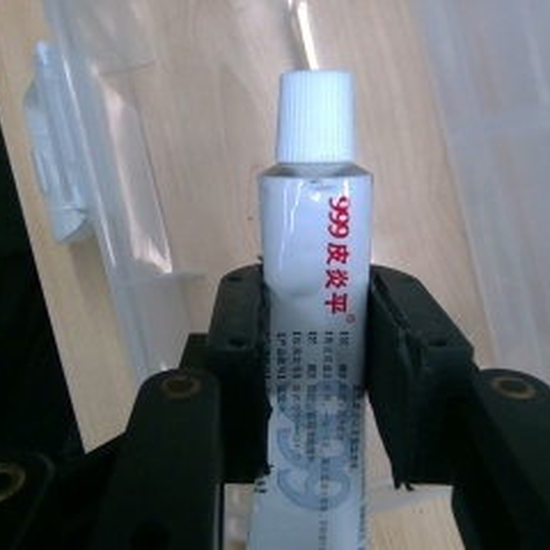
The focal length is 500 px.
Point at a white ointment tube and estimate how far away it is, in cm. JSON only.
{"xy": [315, 189], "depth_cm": 9.0}
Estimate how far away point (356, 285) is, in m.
0.094
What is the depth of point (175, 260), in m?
0.276
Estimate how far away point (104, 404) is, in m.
0.276
